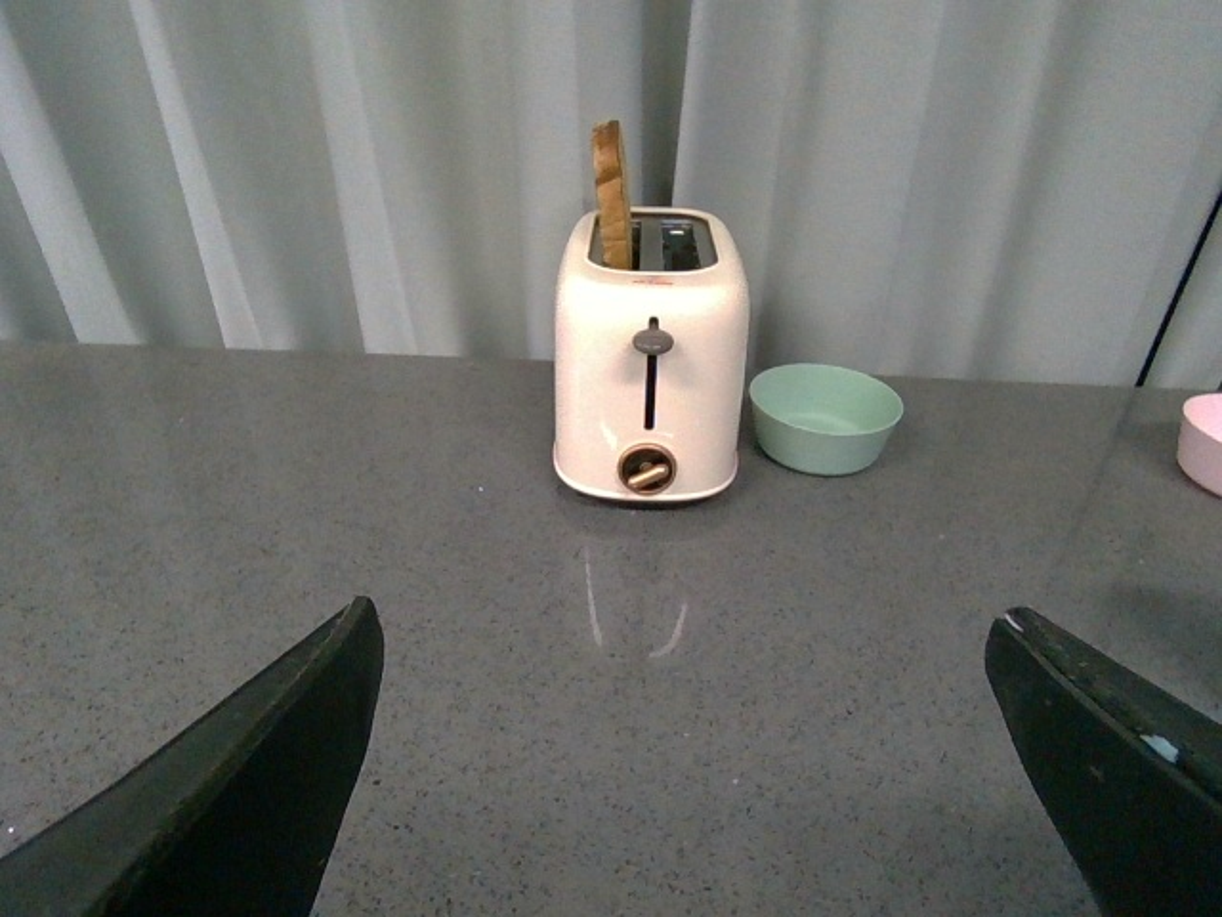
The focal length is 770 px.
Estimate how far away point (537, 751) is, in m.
0.372
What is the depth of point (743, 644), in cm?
43.7
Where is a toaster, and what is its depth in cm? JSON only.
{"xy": [652, 335], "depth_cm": 45.1}
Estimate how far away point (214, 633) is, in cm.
43.8
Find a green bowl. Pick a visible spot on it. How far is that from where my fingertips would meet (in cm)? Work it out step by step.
Where the fingertips would meet: pixel (677, 629), depth ≈ 10.2 cm
Green bowl: pixel (804, 434), depth ≈ 56.7 cm
Forward = object depth - fingertip depth = 56.7 - 10.2 = 46.5 cm
Right of the fingertips ≈ 13.6 cm
Down from the fingertips ≈ -4.7 cm
Distance = √(forward² + right² + down²) = √(46.5² + 13.6² + (-4.7)²) = 48.7 cm
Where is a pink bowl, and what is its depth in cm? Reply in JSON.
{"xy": [1198, 453], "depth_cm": 58.8}
